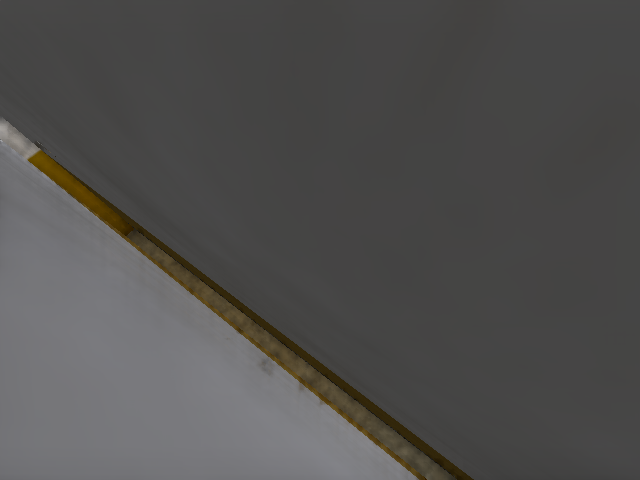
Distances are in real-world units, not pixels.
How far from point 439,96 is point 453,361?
0.190m

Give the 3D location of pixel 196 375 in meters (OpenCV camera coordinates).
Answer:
(-0.064, 0.070, 0.146)

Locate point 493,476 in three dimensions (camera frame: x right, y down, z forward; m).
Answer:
(0.335, 0.457, 0.546)

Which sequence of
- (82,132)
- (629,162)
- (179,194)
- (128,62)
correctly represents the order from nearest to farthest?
1. (629,162)
2. (128,62)
3. (179,194)
4. (82,132)

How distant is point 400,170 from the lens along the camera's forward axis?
9.4 centimetres

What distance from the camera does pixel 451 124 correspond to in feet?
0.234

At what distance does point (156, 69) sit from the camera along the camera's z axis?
0.140 m

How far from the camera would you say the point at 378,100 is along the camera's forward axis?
7.9cm

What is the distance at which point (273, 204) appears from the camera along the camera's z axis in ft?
0.594

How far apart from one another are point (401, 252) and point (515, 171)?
66 mm

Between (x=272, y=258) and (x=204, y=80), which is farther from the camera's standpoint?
(x=272, y=258)

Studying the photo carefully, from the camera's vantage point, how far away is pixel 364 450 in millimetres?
443

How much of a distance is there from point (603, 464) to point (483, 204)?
22.0cm

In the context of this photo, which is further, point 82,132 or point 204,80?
point 82,132

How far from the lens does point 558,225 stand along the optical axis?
0.075 m

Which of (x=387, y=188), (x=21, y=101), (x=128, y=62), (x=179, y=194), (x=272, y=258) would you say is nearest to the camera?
(x=387, y=188)

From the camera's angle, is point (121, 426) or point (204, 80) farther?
point (204, 80)

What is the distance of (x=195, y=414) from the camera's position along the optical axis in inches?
3.95

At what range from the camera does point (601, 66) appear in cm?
4.8

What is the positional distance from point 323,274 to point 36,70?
364 mm

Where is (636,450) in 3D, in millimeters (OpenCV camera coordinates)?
(156, 104, 139)

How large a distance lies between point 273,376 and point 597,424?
16.23 inches

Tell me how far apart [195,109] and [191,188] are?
142 mm
